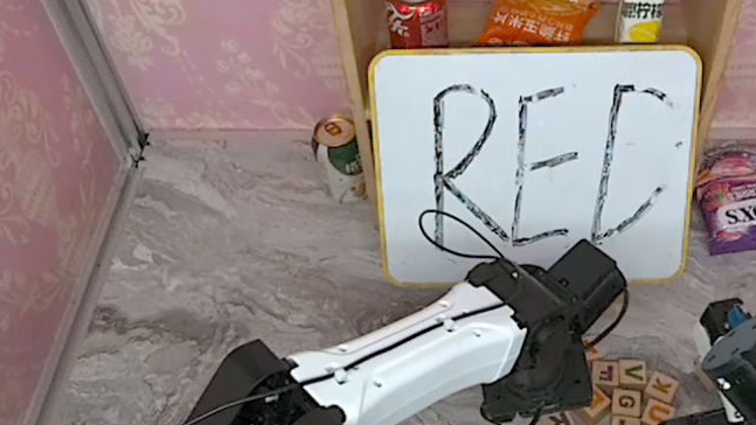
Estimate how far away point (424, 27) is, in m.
0.920
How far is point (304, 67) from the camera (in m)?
1.175
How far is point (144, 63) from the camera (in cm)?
117.2
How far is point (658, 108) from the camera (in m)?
0.918
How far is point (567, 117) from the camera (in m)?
0.924
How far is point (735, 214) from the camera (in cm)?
110.2
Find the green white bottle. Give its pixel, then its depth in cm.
(337, 143), 107.3 cm
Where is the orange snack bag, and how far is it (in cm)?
(519, 13), 99.5 cm
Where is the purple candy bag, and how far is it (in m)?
(744, 204), 1.108 m
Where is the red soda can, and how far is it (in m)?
(415, 0), 0.908 m
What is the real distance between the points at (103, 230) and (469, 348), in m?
0.802
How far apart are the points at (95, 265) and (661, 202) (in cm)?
74.4
